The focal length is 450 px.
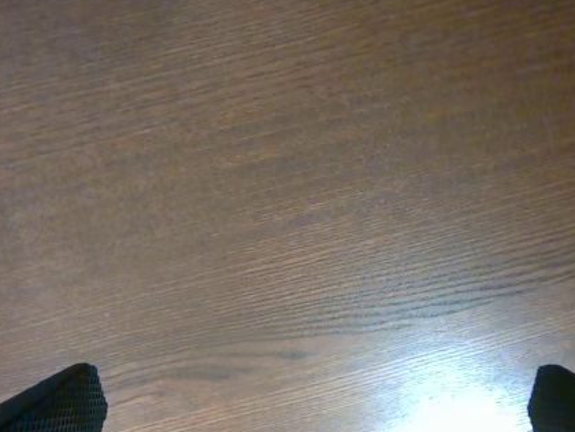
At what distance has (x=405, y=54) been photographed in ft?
0.940

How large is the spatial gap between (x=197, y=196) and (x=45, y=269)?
10.8cm

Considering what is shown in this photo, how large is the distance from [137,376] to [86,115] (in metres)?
0.171

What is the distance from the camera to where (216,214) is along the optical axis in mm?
292

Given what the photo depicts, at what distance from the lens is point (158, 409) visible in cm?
30.0

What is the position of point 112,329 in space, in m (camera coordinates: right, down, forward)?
(-0.114, 0.075, 0.296)

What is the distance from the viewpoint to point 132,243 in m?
0.292

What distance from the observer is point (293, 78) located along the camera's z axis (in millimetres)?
287

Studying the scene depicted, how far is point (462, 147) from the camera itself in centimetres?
29.1

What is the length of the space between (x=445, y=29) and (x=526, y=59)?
0.059 metres

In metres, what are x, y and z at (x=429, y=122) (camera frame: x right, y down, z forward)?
(0.094, -0.062, 0.290)

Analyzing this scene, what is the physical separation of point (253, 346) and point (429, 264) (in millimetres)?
130

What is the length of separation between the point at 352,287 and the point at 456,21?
7.40 inches

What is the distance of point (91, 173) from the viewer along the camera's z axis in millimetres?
289

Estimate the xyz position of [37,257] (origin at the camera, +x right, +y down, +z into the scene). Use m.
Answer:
(-0.159, 0.026, 0.292)

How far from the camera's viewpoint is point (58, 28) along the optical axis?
0.283 meters

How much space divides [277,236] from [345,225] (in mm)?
46

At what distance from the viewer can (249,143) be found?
289mm
